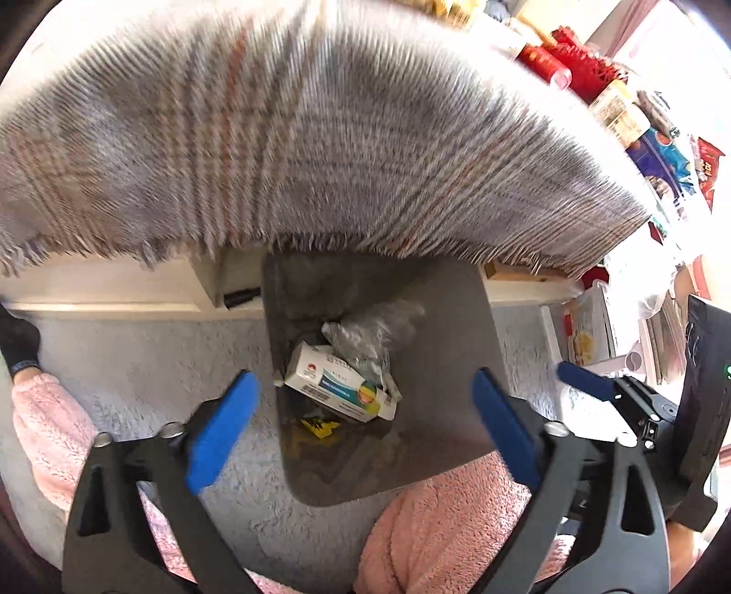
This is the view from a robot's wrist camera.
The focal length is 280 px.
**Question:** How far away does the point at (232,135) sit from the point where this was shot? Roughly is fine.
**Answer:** 4 inches

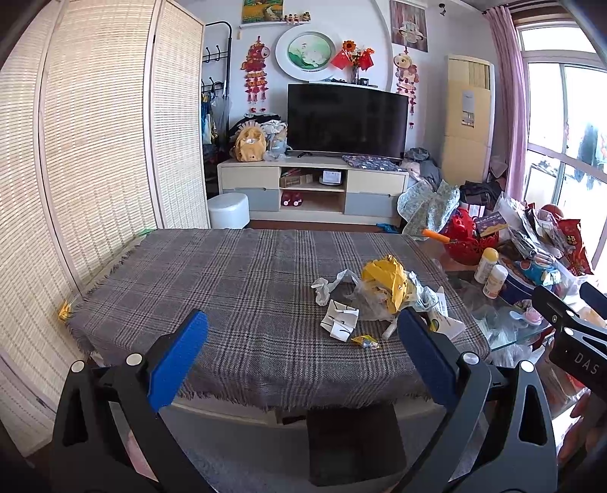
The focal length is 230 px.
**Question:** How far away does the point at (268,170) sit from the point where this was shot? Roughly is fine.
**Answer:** 66 inches

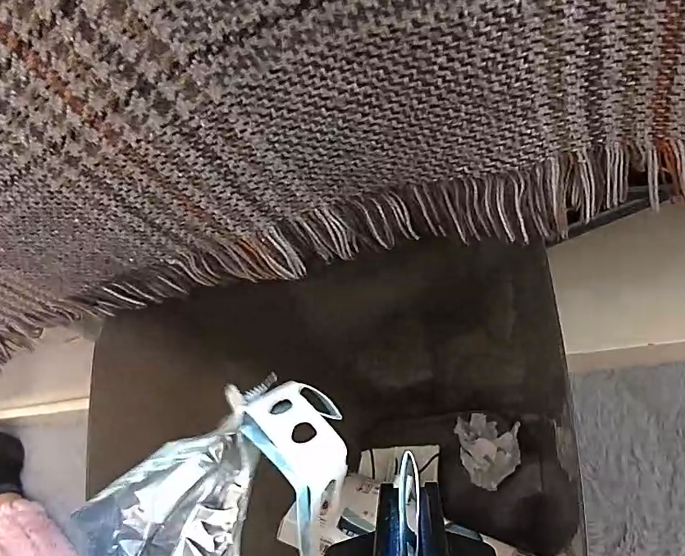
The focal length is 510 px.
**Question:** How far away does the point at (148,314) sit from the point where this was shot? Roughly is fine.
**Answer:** 8 inches

